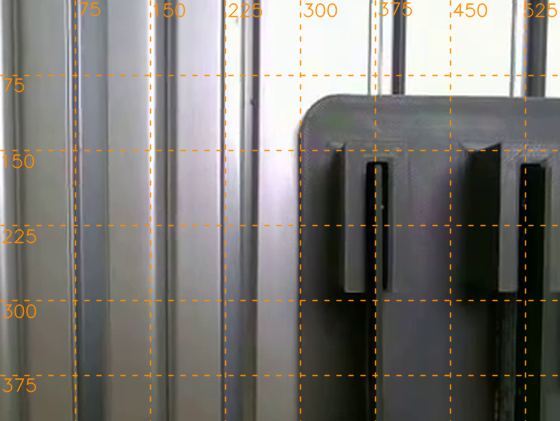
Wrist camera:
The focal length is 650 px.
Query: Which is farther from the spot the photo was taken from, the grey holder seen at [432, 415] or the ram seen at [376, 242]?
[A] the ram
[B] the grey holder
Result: B
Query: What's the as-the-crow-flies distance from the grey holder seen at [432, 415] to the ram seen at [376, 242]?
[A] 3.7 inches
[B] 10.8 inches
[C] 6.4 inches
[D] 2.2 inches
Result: D
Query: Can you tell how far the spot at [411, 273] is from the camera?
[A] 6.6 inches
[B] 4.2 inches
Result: A
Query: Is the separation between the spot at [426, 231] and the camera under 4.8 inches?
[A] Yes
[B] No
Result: B
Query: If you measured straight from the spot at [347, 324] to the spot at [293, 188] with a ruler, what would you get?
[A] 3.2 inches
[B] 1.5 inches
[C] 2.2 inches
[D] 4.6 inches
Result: B
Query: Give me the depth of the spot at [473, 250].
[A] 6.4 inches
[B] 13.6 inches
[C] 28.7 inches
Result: A
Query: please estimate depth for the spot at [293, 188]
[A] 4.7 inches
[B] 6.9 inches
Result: B
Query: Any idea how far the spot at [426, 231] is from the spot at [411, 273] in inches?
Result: 0.5 inches
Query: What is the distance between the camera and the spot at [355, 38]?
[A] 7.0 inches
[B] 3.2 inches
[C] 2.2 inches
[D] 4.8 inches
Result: A
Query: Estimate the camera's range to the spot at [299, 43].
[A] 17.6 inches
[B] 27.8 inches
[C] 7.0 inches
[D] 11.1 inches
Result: C
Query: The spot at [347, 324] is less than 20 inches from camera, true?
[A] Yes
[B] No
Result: A
